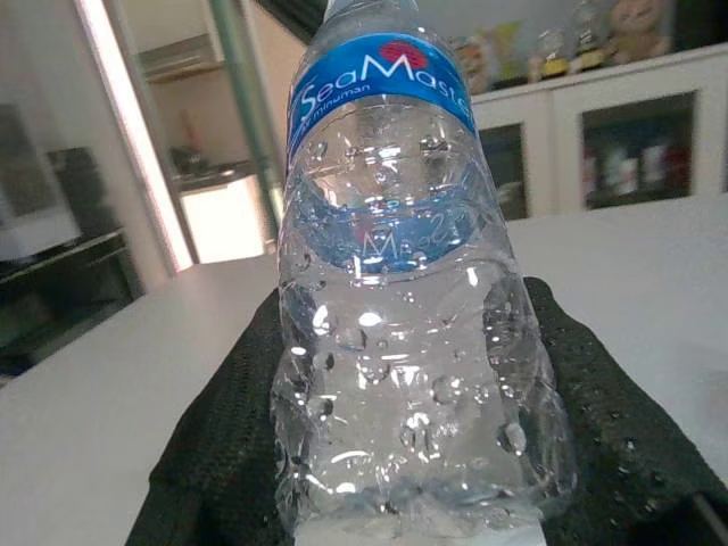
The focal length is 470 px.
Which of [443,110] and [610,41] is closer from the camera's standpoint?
[443,110]

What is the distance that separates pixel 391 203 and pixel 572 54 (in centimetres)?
132.0

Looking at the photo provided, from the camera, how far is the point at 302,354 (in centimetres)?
7.0

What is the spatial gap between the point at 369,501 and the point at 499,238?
51 millimetres

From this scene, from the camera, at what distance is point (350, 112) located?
0.327 ft

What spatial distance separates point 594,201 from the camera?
1.070 meters

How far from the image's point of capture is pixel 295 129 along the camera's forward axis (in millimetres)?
108

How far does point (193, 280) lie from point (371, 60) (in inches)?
28.14

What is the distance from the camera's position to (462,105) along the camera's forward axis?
10.7 cm

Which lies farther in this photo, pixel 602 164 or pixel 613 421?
pixel 602 164

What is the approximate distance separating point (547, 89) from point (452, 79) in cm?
99.8

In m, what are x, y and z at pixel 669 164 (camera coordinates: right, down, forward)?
(0.667, -0.240, 1.011)

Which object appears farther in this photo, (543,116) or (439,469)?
(543,116)

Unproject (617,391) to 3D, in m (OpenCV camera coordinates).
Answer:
(0.034, 0.016, 0.062)

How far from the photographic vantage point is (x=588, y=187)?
1059mm

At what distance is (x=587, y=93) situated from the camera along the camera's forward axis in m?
0.966

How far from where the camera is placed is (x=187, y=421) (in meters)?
0.064
